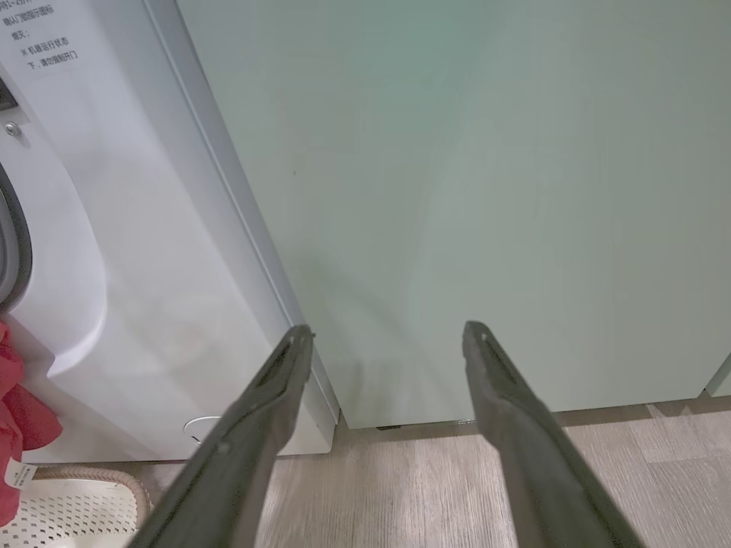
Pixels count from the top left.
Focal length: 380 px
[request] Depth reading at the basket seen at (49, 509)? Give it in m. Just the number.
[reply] 0.439
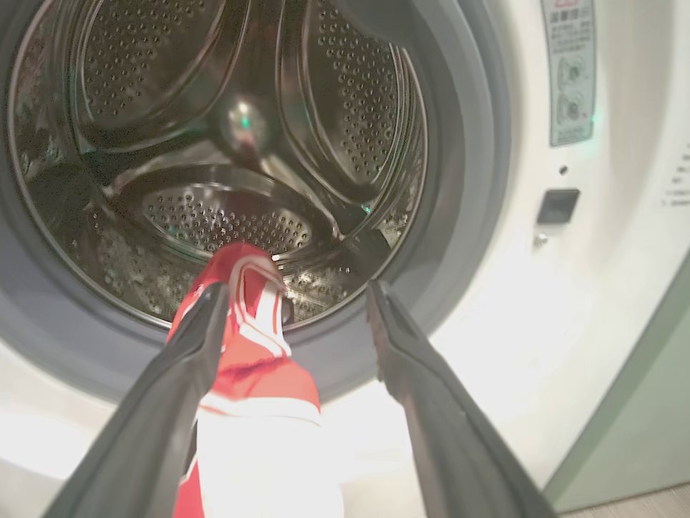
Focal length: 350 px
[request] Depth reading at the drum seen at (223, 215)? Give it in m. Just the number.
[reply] 0.573
